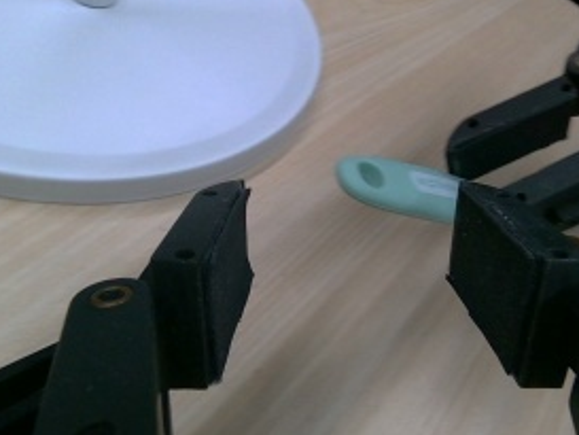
1. Report the depth value at point (308, 378).
Options: 5.0 centimetres | 14.4 centimetres | 24.5 centimetres | 8.5 centimetres
14.4 centimetres
2. Range to point (136, 153)?
Options: 16.5 centimetres | 35.6 centimetres
16.5 centimetres
3. please estimate depth for point (423, 83)
Options: 12.8 centimetres | 25.9 centimetres
25.9 centimetres
4. please estimate depth for point (232, 192)
Options: 20.2 centimetres | 84.8 centimetres | 41.4 centimetres | 9.8 centimetres
9.8 centimetres
5. Quick one: depth of point (365, 189)?
Options: 10.8 centimetres | 17.4 centimetres
10.8 centimetres
6. From where this photo was taken, how far away is point (259, 421)?
Options: 24.1 centimetres | 13.4 centimetres | 7.4 centimetres
13.4 centimetres
7. What is the distance between point (124, 223) and point (259, 421), measured point to point?
Options: 7.8 centimetres | 30.5 centimetres | 15.4 centimetres | 60.5 centimetres
7.8 centimetres
